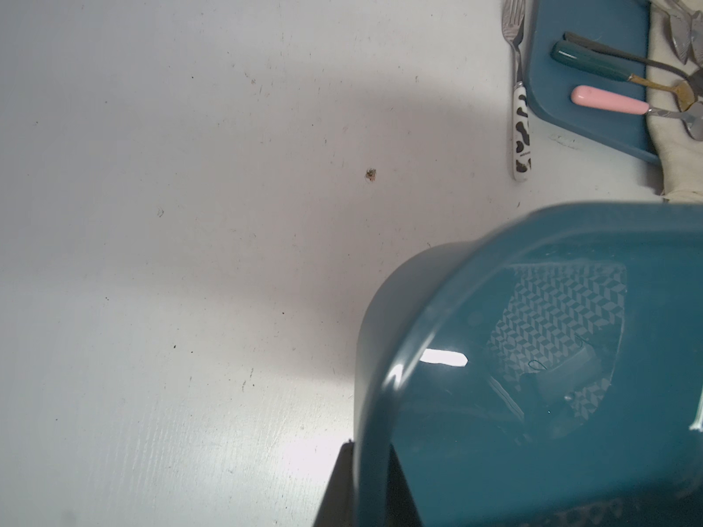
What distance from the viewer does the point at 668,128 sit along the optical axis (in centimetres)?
32.2

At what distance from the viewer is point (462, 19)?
0.952 ft

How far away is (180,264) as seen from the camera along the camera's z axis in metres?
0.211

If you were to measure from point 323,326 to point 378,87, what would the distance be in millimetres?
198

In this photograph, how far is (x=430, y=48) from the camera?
0.278 metres

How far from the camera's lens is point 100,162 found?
20.4 cm

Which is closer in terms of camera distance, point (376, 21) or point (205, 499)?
point (205, 499)

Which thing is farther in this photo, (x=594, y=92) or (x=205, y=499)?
(x=594, y=92)

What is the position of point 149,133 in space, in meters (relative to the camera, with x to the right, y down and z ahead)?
(-0.152, -0.091, 0.214)

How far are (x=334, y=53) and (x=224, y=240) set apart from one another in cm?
17.6

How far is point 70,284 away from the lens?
0.193 m

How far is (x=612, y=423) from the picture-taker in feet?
0.542

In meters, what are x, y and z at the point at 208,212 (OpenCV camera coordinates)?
(-0.109, -0.036, 0.219)

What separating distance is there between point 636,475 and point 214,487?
10.46 inches

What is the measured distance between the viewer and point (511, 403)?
0.161m

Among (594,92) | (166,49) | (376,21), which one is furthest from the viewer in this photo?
(594,92)

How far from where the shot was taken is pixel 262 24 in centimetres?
24.2

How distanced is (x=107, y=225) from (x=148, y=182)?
40 millimetres

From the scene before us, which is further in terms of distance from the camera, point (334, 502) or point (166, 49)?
point (166, 49)

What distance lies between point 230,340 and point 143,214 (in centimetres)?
10.7

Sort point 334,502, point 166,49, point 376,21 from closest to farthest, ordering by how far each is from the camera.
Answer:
point 334,502 < point 166,49 < point 376,21

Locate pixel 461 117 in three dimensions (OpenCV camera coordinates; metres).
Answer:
(0.100, -0.126, 0.280)

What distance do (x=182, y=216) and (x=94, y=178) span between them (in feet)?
0.211
